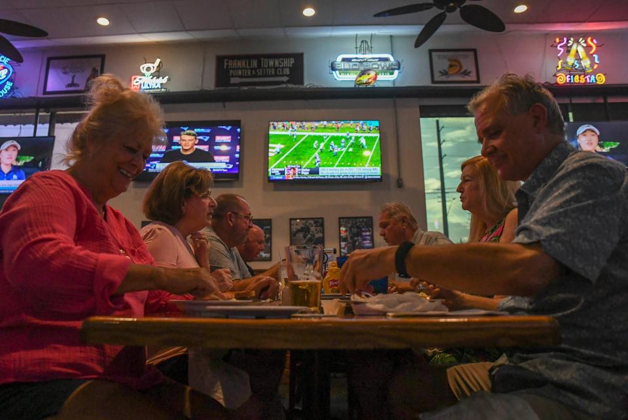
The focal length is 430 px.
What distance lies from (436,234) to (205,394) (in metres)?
3.07

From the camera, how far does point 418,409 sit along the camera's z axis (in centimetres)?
121

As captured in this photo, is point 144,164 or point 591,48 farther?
point 591,48

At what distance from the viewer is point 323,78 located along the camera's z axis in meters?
5.91

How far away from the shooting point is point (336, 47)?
602cm

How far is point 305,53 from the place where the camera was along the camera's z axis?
5984mm

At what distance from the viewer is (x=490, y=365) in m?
1.32

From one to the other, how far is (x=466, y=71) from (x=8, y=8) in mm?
5838

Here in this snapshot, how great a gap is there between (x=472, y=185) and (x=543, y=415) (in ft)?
5.83

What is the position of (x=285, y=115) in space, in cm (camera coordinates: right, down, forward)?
(-38, -126, 571)

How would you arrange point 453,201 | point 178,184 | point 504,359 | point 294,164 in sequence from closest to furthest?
1. point 504,359
2. point 178,184
3. point 294,164
4. point 453,201

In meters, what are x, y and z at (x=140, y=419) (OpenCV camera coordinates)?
(-0.37, 0.45, 0.91)

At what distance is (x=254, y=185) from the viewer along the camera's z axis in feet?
18.2

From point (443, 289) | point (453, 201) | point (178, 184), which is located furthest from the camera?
point (453, 201)

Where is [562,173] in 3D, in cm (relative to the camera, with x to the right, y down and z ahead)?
(59, -9, 101)

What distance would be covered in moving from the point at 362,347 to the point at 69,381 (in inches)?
25.7

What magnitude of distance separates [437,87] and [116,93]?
4.94 m

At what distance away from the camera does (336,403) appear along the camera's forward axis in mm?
2996

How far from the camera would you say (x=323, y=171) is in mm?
5324

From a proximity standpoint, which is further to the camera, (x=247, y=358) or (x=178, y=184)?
(x=178, y=184)

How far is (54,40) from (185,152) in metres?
2.63

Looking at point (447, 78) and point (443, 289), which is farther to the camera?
point (447, 78)

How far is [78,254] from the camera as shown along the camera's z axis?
2.92 ft
